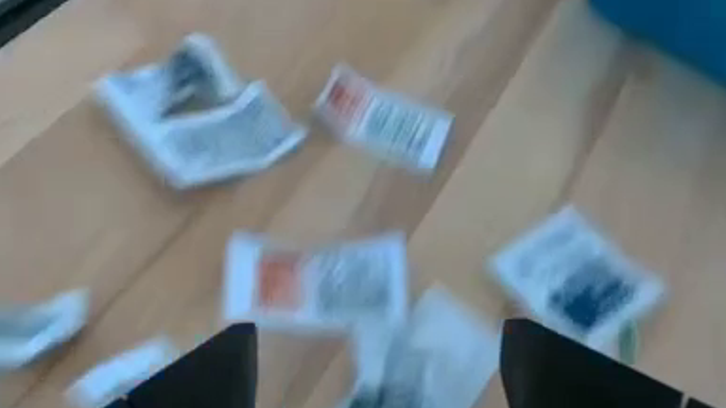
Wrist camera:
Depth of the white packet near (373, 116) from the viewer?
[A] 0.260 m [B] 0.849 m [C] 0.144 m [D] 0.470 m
A

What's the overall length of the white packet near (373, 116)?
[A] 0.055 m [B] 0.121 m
A

